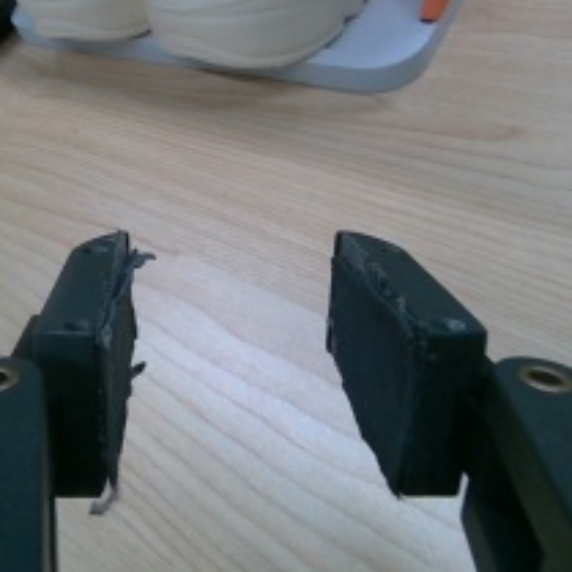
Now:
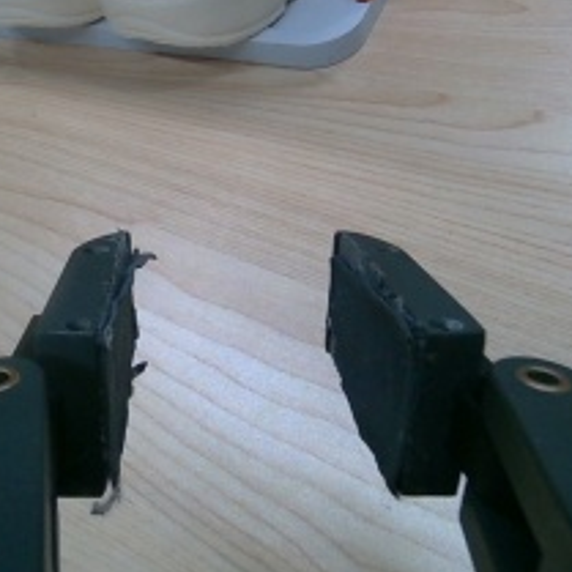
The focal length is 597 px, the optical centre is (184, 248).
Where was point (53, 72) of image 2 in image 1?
[95, 86]
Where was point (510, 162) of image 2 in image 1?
out of view
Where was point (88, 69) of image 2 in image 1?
[132, 85]
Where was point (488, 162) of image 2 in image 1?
[566, 207]
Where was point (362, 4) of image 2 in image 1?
[427, 25]
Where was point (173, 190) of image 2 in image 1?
[220, 220]
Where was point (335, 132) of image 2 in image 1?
[394, 165]
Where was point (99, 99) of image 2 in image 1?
[143, 117]
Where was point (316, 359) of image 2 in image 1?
hidden
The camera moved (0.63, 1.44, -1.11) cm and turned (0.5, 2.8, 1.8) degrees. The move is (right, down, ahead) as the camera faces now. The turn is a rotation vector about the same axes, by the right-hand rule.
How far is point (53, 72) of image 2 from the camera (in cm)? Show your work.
In image 1: (95, 86)
Lens distortion: small
With the camera's turn undone = (95, 86) rotated by (-0.5, -2.8, -1.8) degrees = (60, 94)
Parallax in y = 94 - 72 = 22 px
Pixels from centre = 94 - 248 = -154 px
Depth = (focal length × move down - pixels from centre × move ahead) / parallax = (597 × 1.44 - (-154) × (-1.11)) / 22 = (859.68 - 170.94) / 22 = 688.74 / 22 = 31.3 cm
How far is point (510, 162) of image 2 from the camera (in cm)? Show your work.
In image 1: out of view, so can't triangulate
Estimated depth ≈ 20.1 cm
